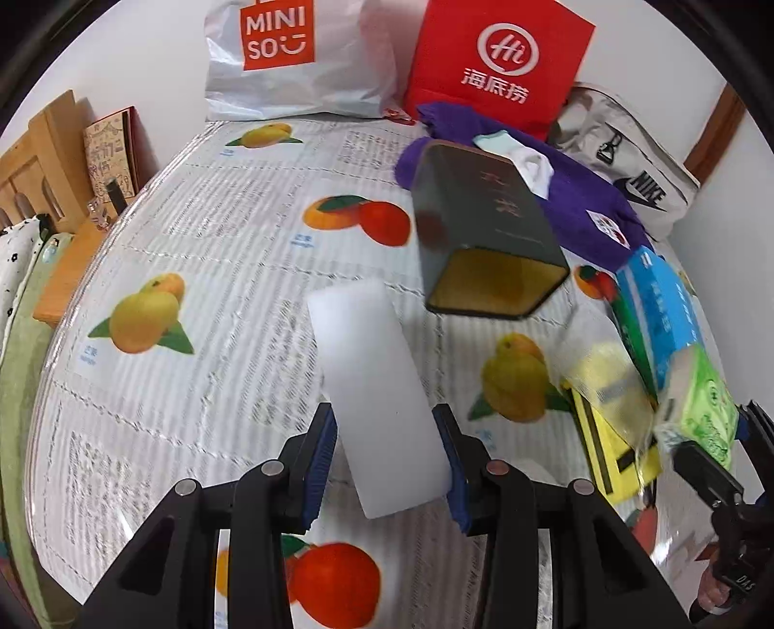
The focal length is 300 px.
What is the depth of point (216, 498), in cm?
6.6
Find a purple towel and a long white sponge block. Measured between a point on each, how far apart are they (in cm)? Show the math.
Purple towel: pixel (581, 206), depth ≈ 31.0 cm
Long white sponge block: pixel (391, 440), depth ≈ 8.7 cm
Gap in the image plane ≈ 34.0 cm
Depth gap = 31.0 - 8.7 = 22.3 cm
Total distance = √(gap in the image plane² + depth gap²) = √(34.0² + 22.3²) = 40.7 cm
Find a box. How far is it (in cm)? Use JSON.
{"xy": [490, 254], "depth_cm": 13.8}
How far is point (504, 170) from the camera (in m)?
0.18
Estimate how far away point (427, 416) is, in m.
0.09
